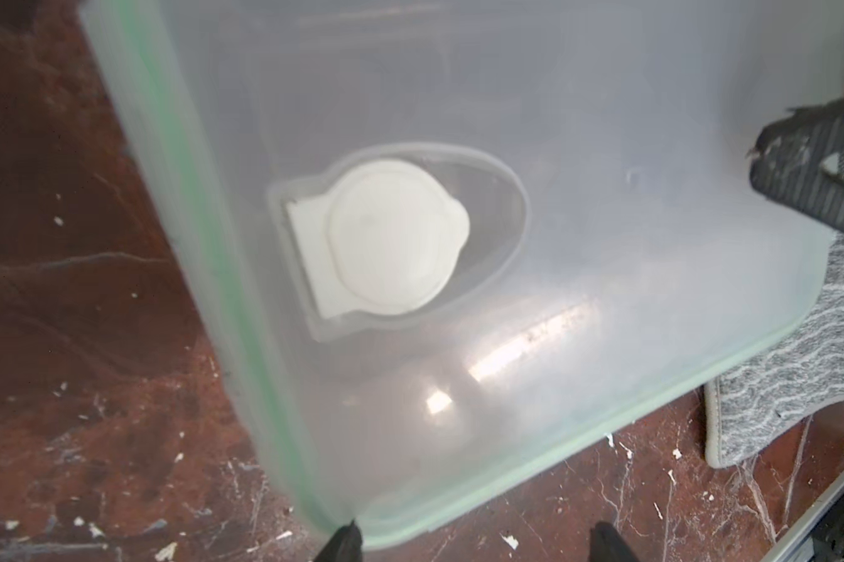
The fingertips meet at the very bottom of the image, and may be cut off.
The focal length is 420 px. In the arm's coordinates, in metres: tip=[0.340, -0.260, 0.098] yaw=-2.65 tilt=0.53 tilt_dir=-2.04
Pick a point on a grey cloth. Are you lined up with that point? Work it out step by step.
Grey cloth: at (842, 354)
Spot straight below the gripper: (383, 403)
Offset right in the picture ~ 0.331 m
Offset up in the picture ~ -0.018 m, after correcting for the viewing angle (in raw pixels, the point is above the landing spot)
Picture right, in the arm's axes = (cos(yaw), sin(yaw)) = (cos(-2.65), sin(-2.65)) = (-0.882, -0.472)
Picture up, in the arm's axes = (-sin(yaw), cos(yaw)) = (0.472, -0.882)
Move = offset right * picture right + offset up * picture up = 0.331 * (-0.882, -0.472) + (-0.018) * (0.472, -0.882) = (-0.300, -0.140) m
Goal = tip + move = (0.340, -0.260) + (-0.300, -0.140) = (0.040, -0.400) m
Length of the move = sqrt((-0.300)**2 + (-0.140)**2) = 0.331 m
Lined up (within 0.02 m)? 0.331 >= 0.02, so no
